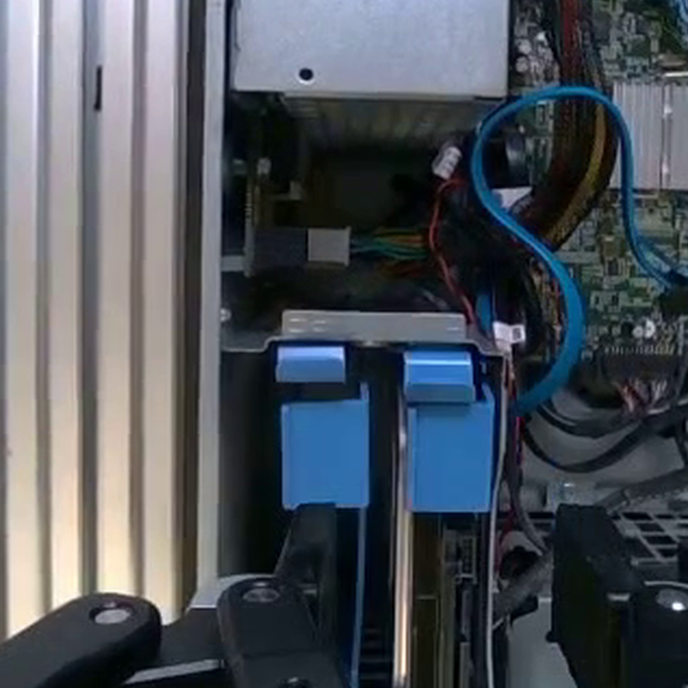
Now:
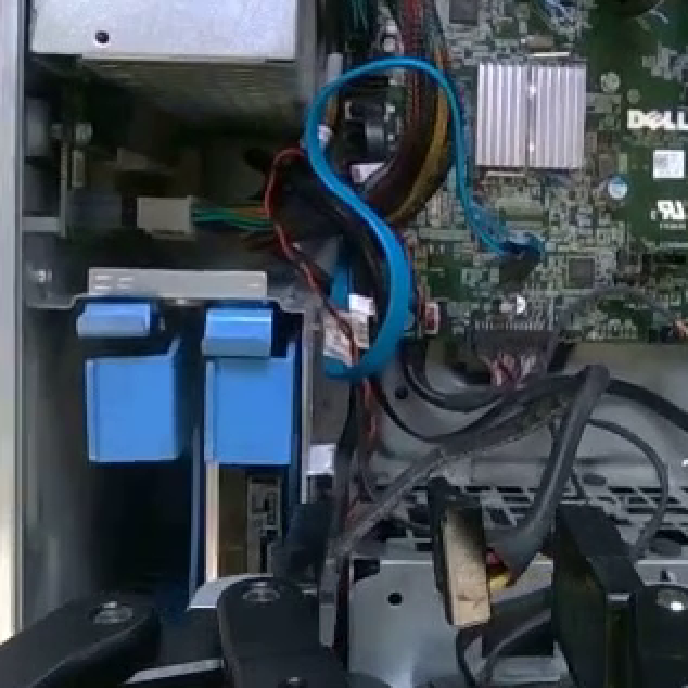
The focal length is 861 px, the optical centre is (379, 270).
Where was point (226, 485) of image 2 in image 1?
[421, 532]
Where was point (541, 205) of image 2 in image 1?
[672, 227]
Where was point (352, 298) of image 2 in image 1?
[496, 326]
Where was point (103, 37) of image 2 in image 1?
[307, 75]
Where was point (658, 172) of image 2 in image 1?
out of view
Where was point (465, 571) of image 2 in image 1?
out of view
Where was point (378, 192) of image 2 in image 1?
[528, 218]
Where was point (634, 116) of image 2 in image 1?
out of view
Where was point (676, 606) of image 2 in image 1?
on the gripper
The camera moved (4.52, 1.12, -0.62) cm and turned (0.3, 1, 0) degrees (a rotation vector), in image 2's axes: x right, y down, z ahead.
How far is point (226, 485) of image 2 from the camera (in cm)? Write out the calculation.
Match in image 1: (421, 532)
Lens distortion: small
Without the rotation = (421, 532) rotated by (-0.3, -1, 0) degrees = (406, 537)
Parallax in x = 406 - 226 = 180 px
Pixels from centre = 406 - 379 = 27 px
Depth = (focal length * move right - pixels from centre * move ahead) / parallax = (861 * 4.52 - 27 * (-0.62)) / 180 = (3891.72 - (-16.74)) / 180 = 3908.46 / 180 = 21.7 cm
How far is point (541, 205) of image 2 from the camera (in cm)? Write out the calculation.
Match in image 1: (672, 227)
Lens distortion: small
Without the rotation = (672, 227) rotated by (-0.3, -1, 0) degrees = (655, 232)
Parallax in x = 655 - 541 = 114 px
Pixels from centre = 655 - 379 = 276 px
Depth = (focal length * move right - pixels from centre * move ahead) / parallax = (861 * 4.52 - 276 * (-0.62)) / 114 = (3891.72 - (-171.12)) / 114 = 4062.84 / 114 = 35.6 cm
